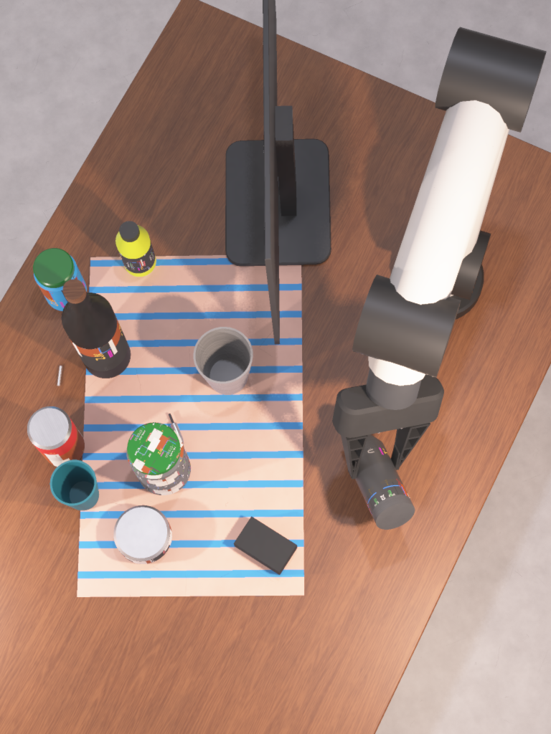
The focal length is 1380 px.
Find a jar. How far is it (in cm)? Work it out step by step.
Location: (158, 458)
Opposite edges: (133, 471), (183, 446)
Size in pixels = √((183 - 133)² + (471 - 446)²) = 56 px
Actual size ≈ 8.1 cm
Distance from the camera = focal length · actual size / size in pixels = 1380 · 8.1 / 56 = 199.6 cm
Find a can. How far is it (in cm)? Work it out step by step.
Location: (55, 435)
Opposite edges: (37, 449), (74, 424)
Size in pixels = √((74 - 37)² + (449 - 424)²) = 45 px
Actual size ≈ 6.4 cm
Distance from the camera = focal length · actual size / size in pixels = 1380 · 6.4 / 45 = 196.3 cm
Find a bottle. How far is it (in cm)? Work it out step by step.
Location: (383, 487)
Opposite edges: (363, 450), (400, 525)
Size in pixels = √((400 - 363)² + (525 - 450)²) = 84 px
Actual size ≈ 11.9 cm
Distance from the camera = focal length · actual size / size in pixels = 1380 · 11.9 / 84 = 195.5 cm
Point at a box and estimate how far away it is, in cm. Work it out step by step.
Location: (265, 545)
Opposite edges: (241, 530), (288, 560)
Size in pixels = √((288 - 241)² + (560 - 530)²) = 56 px
Actual size ≈ 8.3 cm
Distance from the camera = focal length · actual size / size in pixels = 1380 · 8.3 / 56 = 204.5 cm
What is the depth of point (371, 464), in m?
1.97
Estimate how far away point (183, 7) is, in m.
2.36
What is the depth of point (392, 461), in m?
2.01
